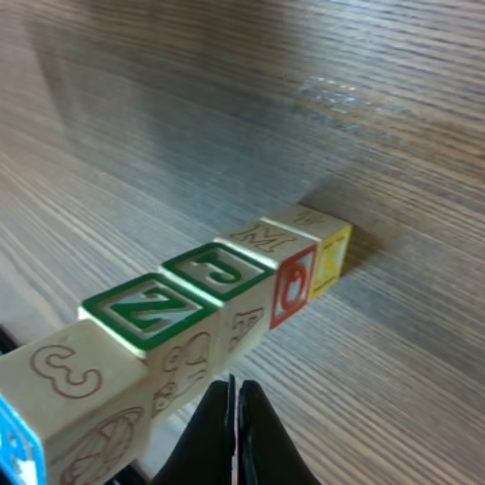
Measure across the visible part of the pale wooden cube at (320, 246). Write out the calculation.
True size: about 3.8 cm
Endpoints: (295, 205), (339, 276)
Size in pixels = sqrt((339 - 295)^2 + (276 - 205)^2) = 84 px
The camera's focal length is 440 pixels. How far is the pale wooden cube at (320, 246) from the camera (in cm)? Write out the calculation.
Depth = focal length * true size / size in pixels = 440 * 3.8 / 84 = 19.9 cm
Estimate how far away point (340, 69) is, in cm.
17.9
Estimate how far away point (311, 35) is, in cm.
18.3
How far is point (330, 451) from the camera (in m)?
0.240
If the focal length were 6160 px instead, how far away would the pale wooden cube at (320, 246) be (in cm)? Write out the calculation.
Depth = focal length * true size / size in pixels = 6160 * 3.8 / 84 = 278.7 cm
